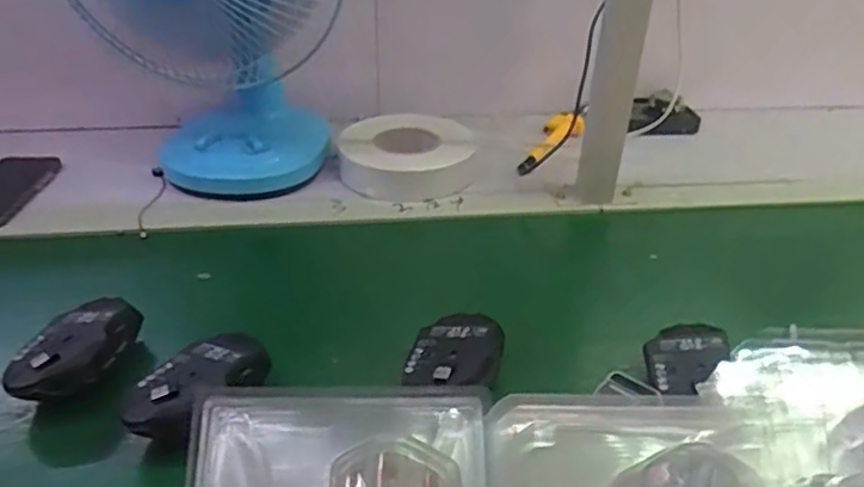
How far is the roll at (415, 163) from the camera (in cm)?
82.1
